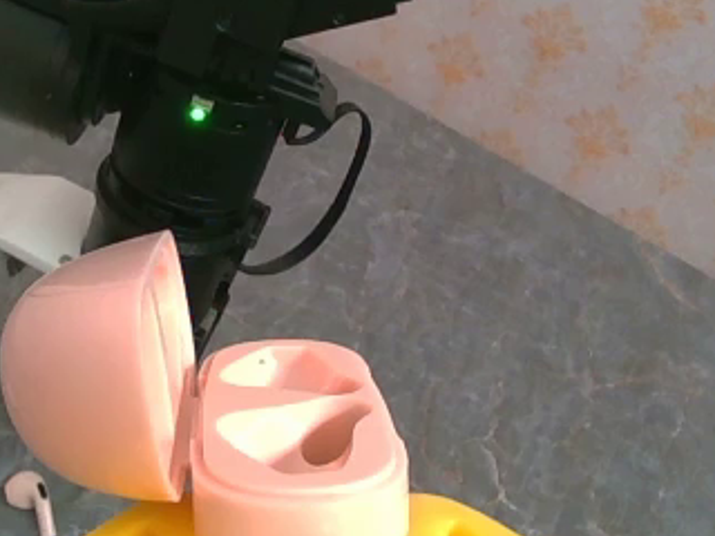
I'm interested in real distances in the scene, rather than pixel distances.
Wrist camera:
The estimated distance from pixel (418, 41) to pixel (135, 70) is 55.7 cm.
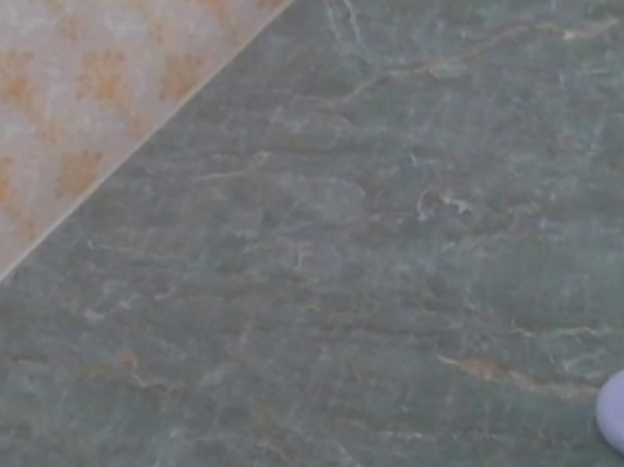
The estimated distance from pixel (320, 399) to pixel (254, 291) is 10.6 cm.
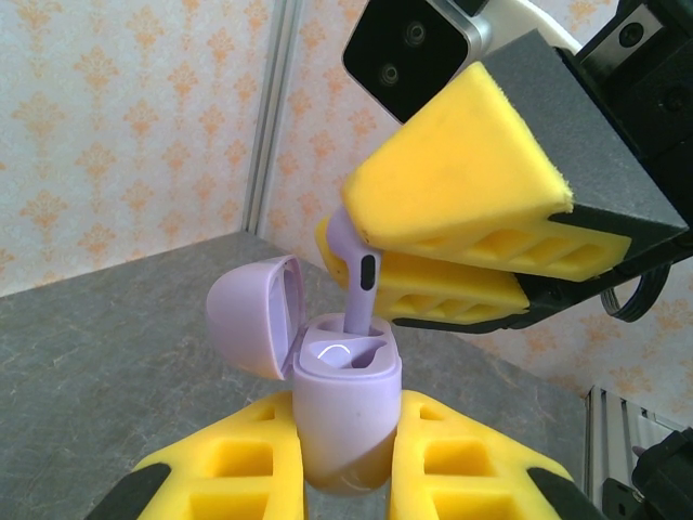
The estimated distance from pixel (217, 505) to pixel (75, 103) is 64.4 cm.
